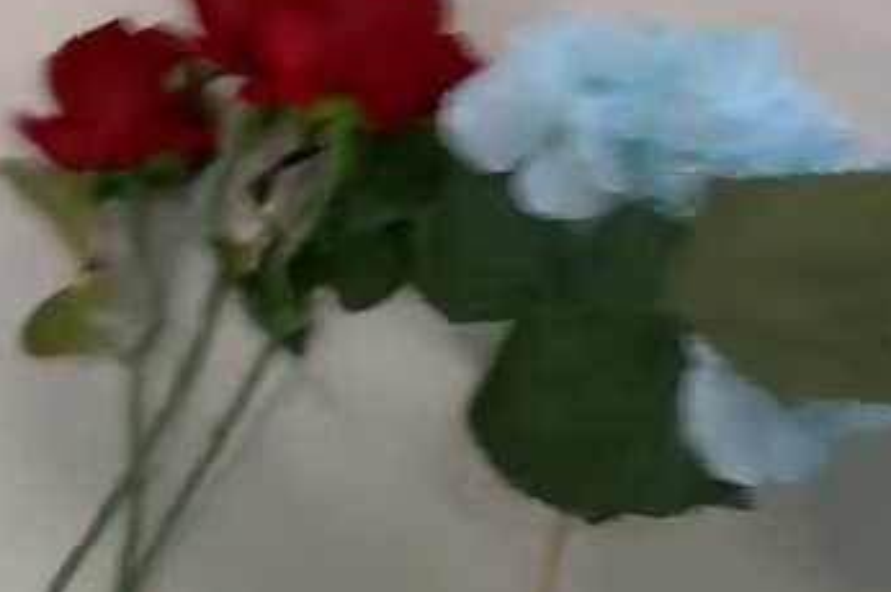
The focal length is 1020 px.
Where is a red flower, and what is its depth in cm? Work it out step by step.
Location: (109, 99)
Edges: (101, 26), (121, 171)
Size in the image = √((121 − 101)² + (171 − 26)²) = 146 px
Real size ≈ 6.4 cm
Depth = focal length × real size ÷ size in the image = 1020 × 6.4 ÷ 146 = 44.7 cm
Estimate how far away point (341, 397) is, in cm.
41.8
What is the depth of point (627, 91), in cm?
30.6
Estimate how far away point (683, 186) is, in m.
0.29
